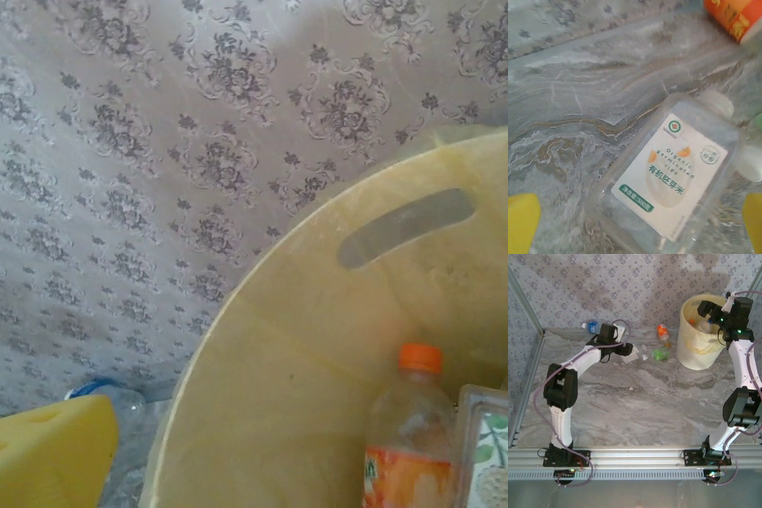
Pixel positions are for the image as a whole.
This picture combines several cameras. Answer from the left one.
tool tip to the bin located at [291, 348] along axis (mm) ... 132
L/R of the leaf label located at [494, 450] w.r.t. gripper ... right
finger alignment to the orange-capped bottle located at [409, 423] (mm; use signs: + is left and up) ... -59, -137
the leaf label located at [494, 450] vert. offset from the gripper axis, wrist cam (mm; positive means up) ... -96
required lateral move for the bin located at [291, 348] ... left
end effector advance needed to reach the leaf label located at [494, 450] (mm) ... 67
the orange-capped bottle located at [409, 423] forward distance from tips along the approach axis (mm) ... 121
